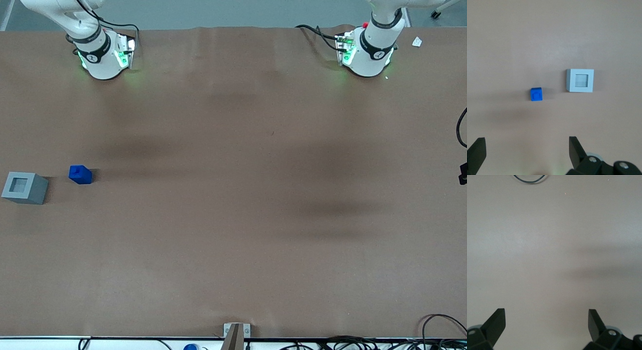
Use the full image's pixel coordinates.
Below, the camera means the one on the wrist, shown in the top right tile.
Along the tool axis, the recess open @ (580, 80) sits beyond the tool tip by 16 inches.
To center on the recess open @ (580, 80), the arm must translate right.
